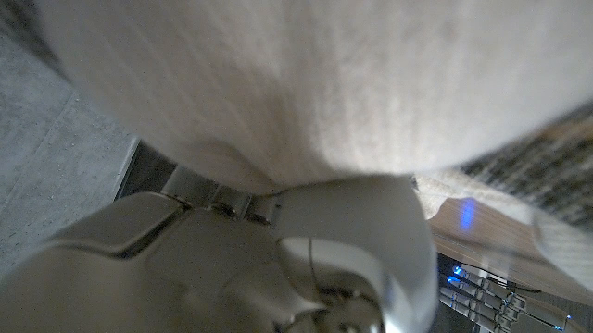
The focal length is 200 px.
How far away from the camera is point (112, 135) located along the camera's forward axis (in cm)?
59.0

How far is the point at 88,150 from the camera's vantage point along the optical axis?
0.530 metres

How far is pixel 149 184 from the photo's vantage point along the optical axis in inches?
27.99

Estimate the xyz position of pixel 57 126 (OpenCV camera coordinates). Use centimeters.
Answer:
(-49.5, -8.9, 43.4)

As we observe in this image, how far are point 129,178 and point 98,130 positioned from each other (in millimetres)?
214

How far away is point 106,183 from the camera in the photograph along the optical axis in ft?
2.079

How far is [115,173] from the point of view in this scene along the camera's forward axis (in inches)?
25.91

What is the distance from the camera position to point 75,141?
486 mm

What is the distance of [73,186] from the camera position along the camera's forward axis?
1.733 feet

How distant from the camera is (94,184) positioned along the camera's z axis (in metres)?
0.597

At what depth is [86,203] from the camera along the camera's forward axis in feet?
1.929

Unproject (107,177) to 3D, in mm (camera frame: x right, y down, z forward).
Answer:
(-567, 16, 628)

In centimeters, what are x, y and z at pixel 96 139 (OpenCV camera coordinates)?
(-51.8, -7.9, 54.4)
